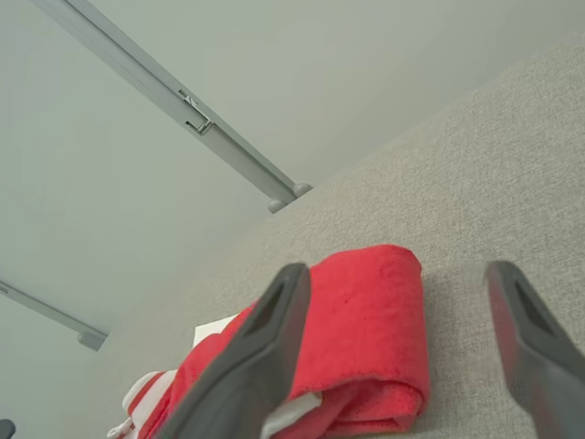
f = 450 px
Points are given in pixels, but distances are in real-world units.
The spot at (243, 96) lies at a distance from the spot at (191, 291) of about 365 millimetres.
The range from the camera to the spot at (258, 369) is 80 millimetres.
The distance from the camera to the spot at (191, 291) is 540 millimetres.
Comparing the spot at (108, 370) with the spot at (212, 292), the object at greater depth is the spot at (108, 370).
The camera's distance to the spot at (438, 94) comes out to 661 millimetres.
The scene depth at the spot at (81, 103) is 856 millimetres.
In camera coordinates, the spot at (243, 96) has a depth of 770 millimetres.
